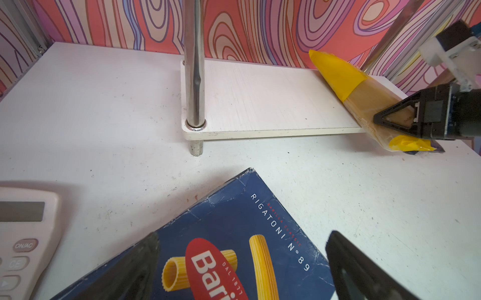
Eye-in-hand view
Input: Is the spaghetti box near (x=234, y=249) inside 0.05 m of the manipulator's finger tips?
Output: no
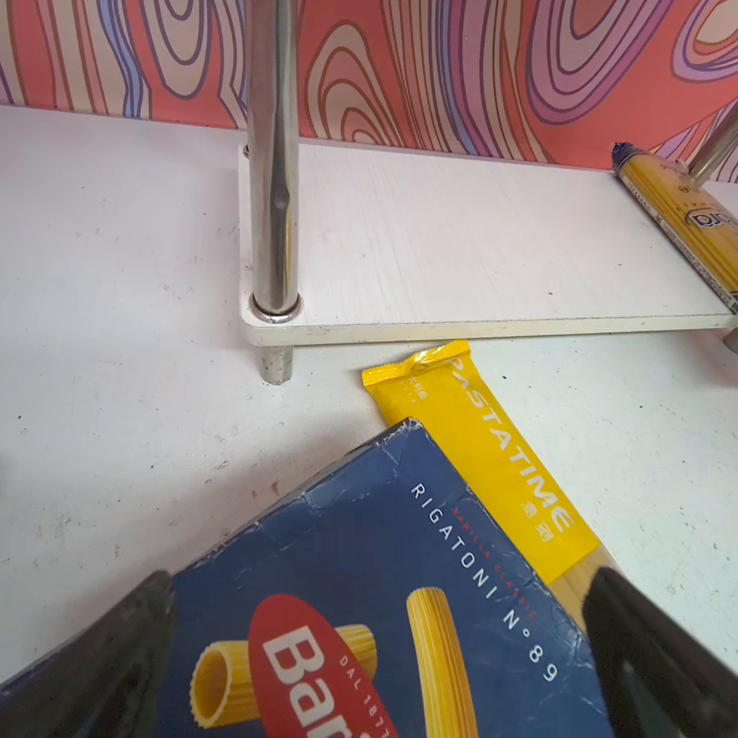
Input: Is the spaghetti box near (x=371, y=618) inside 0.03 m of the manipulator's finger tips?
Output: no
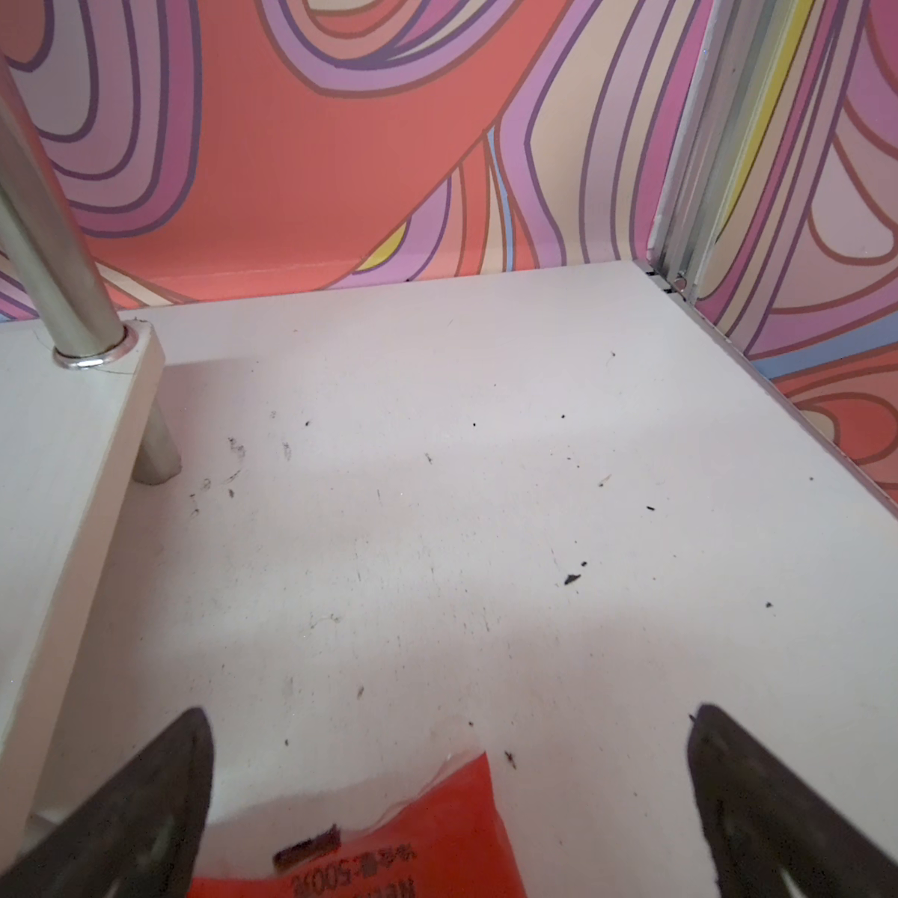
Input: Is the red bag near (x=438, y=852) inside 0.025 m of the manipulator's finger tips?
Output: no
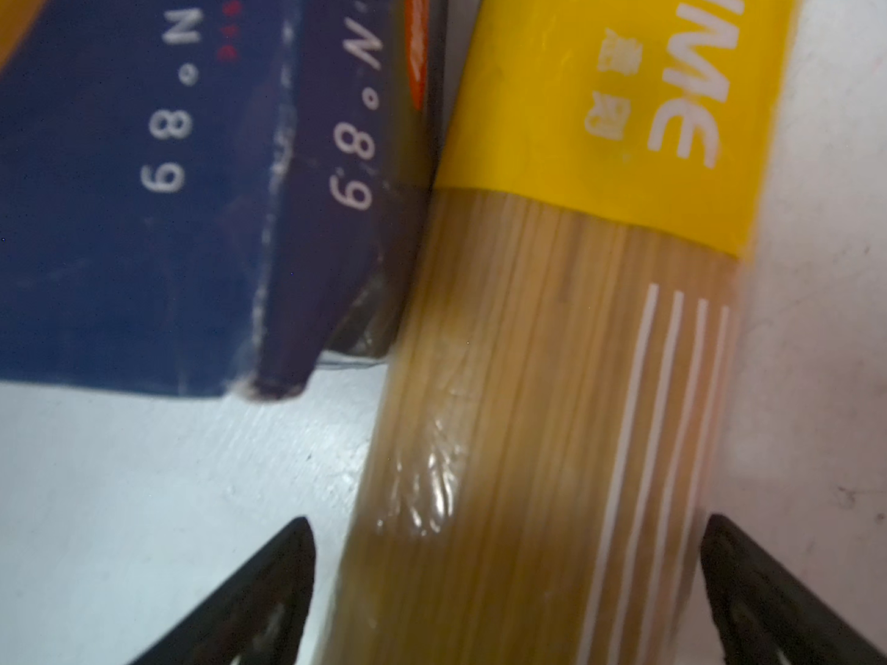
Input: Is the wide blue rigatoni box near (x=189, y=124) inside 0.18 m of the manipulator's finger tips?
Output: yes
